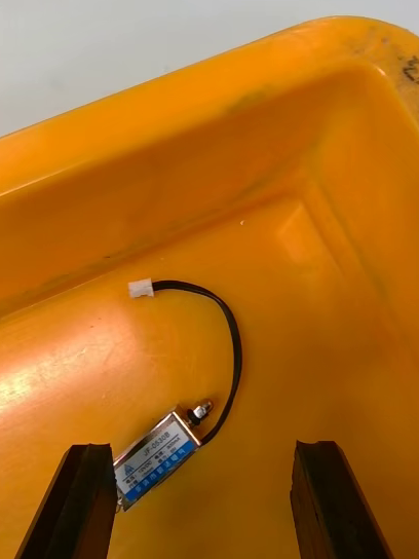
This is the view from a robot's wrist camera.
From the lens, point <53, 108> is about 16.5 cm away.
The camera sees point <144, 326> at a depth of 14.7 cm.
Comparing point <195, 45> and point <255, 332>, the more distant object is point <195, 45>.
Point <409, 212> sits 10.3 cm from the camera.
From where the picture was taken, point <166, 349> is about 14.6 cm away.
